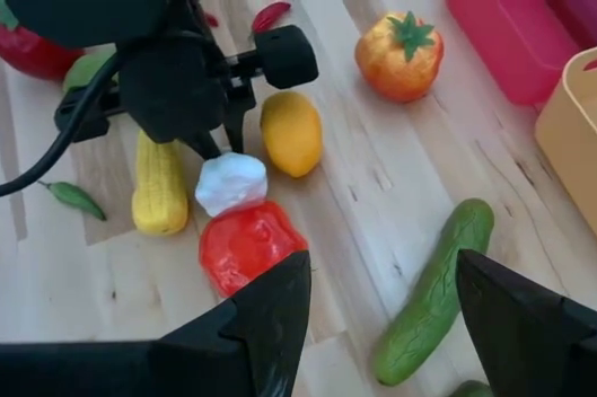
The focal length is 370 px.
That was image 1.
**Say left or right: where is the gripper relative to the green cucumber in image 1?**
Left

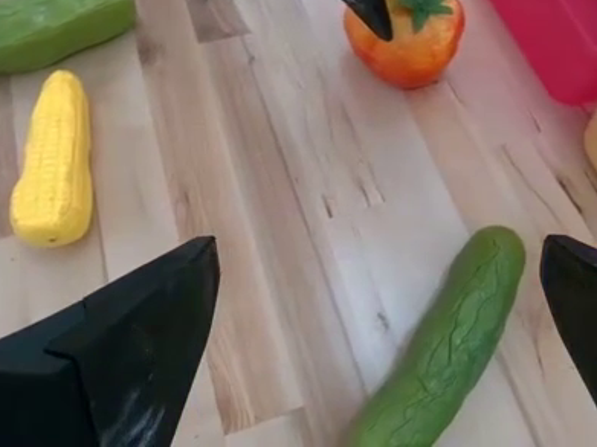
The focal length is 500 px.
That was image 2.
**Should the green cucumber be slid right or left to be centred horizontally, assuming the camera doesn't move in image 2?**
Left

